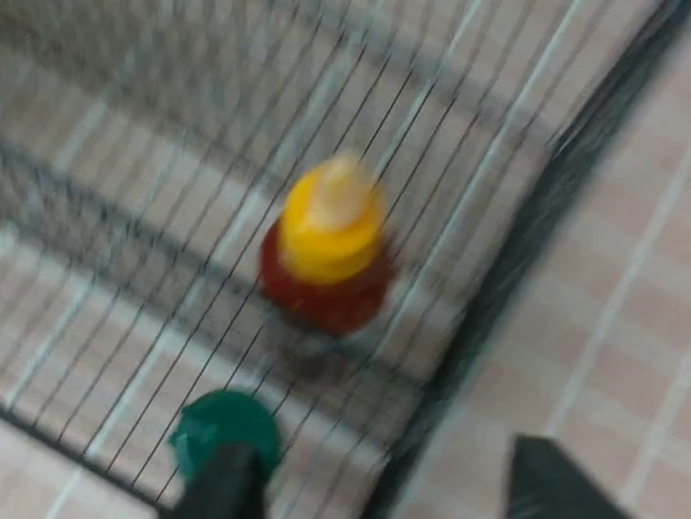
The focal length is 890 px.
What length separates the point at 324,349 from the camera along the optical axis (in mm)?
335

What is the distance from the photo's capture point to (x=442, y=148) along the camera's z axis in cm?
50.2

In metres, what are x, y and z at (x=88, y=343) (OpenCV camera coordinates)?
(-0.134, 0.044, 0.470)

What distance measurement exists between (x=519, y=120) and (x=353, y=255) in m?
0.25

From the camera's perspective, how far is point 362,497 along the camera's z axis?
0.45m

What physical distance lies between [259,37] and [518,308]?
0.700ft

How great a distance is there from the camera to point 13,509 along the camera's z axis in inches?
17.42

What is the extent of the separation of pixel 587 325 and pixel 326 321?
209mm

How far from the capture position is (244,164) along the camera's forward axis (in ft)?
1.63

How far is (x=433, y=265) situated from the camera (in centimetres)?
48.3

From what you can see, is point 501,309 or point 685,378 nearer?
point 501,309

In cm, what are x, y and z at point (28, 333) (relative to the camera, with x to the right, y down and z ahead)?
(-16.6, 3.9, 47.1)

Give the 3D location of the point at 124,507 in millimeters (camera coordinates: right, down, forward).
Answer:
(-109, 123, 444)

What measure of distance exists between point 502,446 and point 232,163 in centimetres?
21.0

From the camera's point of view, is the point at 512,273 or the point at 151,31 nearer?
the point at 512,273

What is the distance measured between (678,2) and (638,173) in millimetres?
204

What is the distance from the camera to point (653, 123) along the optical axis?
1.678ft

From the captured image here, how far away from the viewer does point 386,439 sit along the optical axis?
45.6cm

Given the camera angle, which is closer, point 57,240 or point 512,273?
point 512,273

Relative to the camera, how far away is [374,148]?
50.1 cm

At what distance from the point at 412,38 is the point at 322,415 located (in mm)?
223
